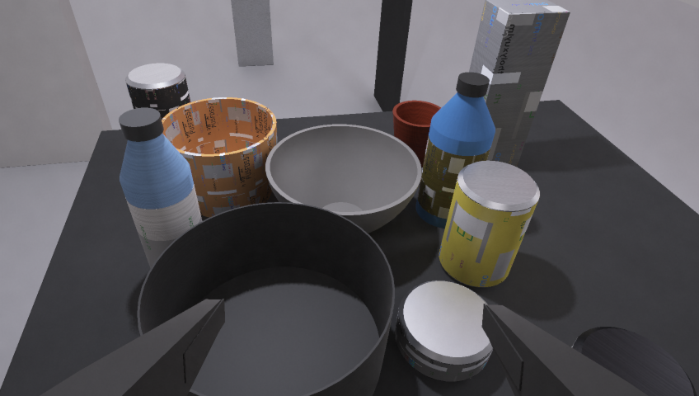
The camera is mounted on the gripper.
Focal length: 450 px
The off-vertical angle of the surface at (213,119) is 2°.
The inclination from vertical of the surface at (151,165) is 24°.
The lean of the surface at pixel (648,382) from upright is 90°.
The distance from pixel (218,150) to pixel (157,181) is 22.9 cm.
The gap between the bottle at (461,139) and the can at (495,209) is 1.7 cm.
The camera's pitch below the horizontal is 39°.
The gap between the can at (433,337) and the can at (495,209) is 2.7 cm.
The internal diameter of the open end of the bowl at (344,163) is 15.4 cm.
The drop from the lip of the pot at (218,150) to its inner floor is 8.9 cm.
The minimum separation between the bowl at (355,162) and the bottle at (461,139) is 1.1 cm.
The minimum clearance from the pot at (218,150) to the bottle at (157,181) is 3.9 cm.
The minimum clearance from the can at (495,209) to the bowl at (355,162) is 3.5 cm.
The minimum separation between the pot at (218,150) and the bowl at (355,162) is 0.5 cm.
